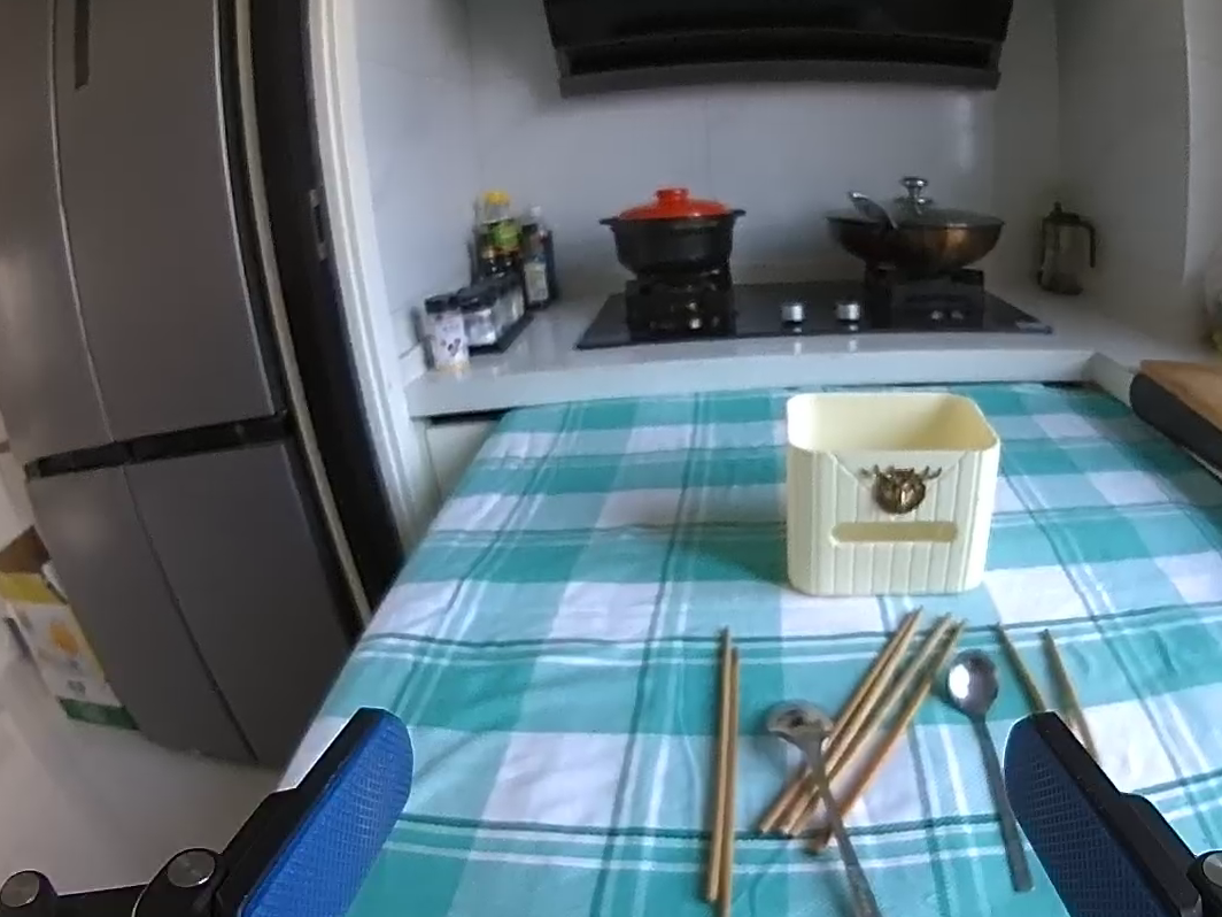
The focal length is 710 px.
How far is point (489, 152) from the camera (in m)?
1.302
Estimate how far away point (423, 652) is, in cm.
51.6
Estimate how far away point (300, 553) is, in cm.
101.8
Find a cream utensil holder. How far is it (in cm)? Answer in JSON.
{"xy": [891, 477], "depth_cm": 49.4}
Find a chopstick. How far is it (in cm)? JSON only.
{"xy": [796, 799], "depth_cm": 37.6}
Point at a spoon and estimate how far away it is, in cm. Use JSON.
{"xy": [802, 726], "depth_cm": 42.8}
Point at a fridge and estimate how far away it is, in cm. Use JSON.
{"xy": [151, 399], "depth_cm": 89.7}
